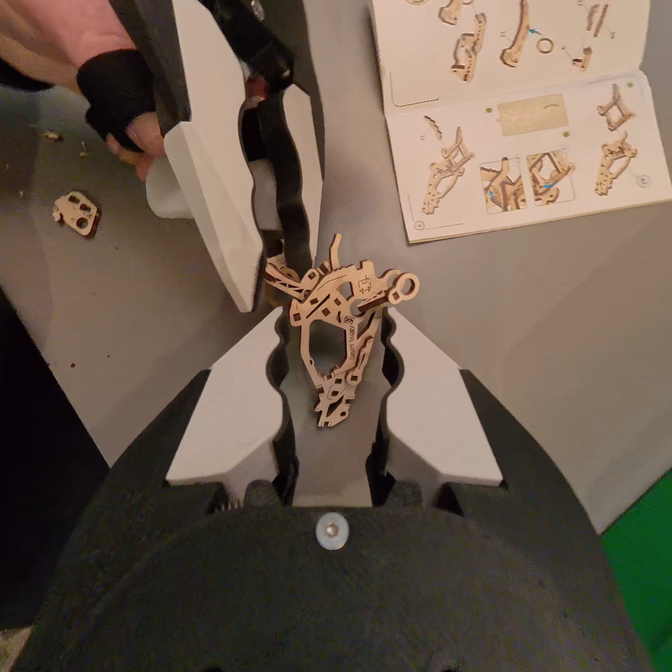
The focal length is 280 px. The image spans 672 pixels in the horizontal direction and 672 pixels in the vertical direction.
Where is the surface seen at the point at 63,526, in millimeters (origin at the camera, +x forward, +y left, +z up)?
(192, 186, -130)

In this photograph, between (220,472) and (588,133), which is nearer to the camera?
(220,472)

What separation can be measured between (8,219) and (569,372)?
0.37m

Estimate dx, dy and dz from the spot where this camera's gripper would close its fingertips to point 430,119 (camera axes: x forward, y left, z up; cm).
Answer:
(2.9, -6.0, 12.4)

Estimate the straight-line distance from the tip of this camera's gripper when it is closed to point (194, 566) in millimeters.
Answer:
121

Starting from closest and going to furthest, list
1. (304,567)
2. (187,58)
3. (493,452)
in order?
(304,567) < (493,452) < (187,58)

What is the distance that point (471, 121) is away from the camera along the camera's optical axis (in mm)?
180

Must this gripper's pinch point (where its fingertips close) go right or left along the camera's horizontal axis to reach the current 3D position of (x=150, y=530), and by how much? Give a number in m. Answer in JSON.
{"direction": "left", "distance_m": 0.035}

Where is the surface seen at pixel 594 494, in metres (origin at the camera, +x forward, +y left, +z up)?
(0.162, -0.148, -0.091)

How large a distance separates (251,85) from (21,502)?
0.29 metres

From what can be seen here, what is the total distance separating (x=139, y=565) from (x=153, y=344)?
0.528 ft

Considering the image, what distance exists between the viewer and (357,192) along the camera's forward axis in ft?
0.60

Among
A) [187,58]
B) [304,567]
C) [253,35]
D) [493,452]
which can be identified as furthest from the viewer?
[253,35]

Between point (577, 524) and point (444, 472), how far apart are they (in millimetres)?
25

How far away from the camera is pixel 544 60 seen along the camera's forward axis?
0.578ft

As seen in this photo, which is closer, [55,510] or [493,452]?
[493,452]

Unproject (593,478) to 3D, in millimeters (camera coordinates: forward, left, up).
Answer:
(162, -148, -82)

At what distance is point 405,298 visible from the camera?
136 mm

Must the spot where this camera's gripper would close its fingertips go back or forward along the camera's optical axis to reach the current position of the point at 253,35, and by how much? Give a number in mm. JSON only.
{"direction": "back", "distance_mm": 37}

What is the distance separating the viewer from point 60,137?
0.630 ft

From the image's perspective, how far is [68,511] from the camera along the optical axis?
0.19m

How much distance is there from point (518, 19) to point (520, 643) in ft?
0.93

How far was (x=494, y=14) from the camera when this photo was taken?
0.563 ft

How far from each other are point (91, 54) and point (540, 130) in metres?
0.23

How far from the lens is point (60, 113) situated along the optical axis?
19.4 cm

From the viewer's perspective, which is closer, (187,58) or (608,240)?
(187,58)

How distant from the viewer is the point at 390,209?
0.18 meters
